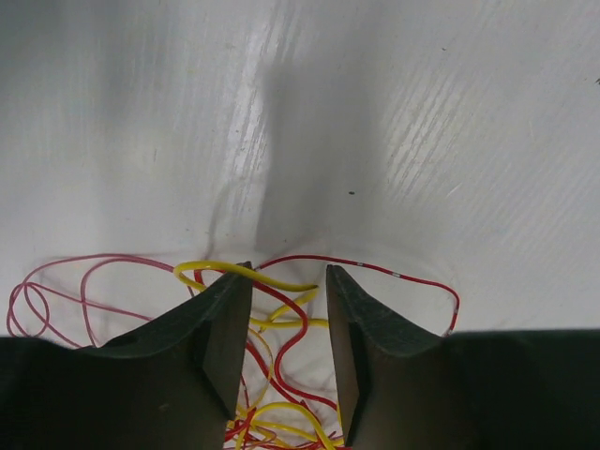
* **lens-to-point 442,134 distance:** 5.1 inches.
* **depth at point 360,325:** 3.3 inches.
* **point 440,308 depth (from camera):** 6.7 inches.
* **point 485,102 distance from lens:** 4.8 inches.
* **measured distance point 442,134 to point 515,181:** 1.3 inches.
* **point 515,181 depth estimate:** 5.3 inches.
